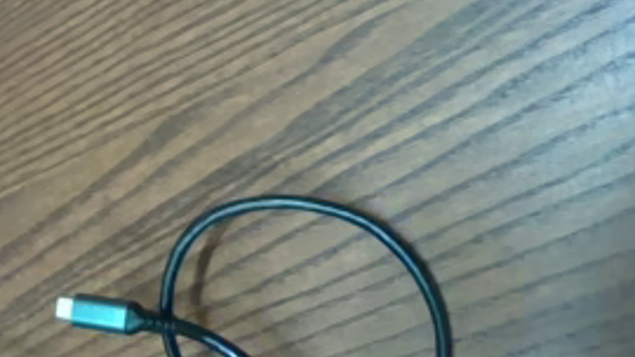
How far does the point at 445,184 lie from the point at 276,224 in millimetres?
59

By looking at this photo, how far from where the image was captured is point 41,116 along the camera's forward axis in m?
0.30

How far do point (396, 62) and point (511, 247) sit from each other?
0.07m

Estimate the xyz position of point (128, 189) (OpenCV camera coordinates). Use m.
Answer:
(-0.070, 0.004, 0.279)

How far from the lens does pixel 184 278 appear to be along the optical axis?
270 mm

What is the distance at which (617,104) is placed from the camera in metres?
0.21

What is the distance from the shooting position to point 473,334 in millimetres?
226

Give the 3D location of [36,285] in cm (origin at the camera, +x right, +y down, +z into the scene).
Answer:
(-11.3, 4.3, 30.0)

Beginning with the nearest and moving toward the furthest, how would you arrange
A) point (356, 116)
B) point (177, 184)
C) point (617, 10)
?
point (617, 10), point (356, 116), point (177, 184)

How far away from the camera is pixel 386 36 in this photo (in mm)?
237

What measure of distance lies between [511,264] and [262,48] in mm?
106

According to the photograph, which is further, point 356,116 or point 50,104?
point 50,104

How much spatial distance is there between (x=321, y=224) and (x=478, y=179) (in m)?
0.05

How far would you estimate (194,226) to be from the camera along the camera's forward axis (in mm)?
246

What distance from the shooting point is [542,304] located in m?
0.22

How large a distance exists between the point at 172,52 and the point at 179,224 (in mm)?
60

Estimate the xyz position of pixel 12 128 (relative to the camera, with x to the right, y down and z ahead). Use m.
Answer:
(-0.122, -0.020, 0.304)

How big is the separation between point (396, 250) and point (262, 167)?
55 mm

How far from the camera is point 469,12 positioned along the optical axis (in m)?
0.23

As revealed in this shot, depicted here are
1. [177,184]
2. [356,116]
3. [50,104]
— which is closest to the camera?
[356,116]

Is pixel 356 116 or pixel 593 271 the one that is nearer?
pixel 593 271

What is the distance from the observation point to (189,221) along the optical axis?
0.27m
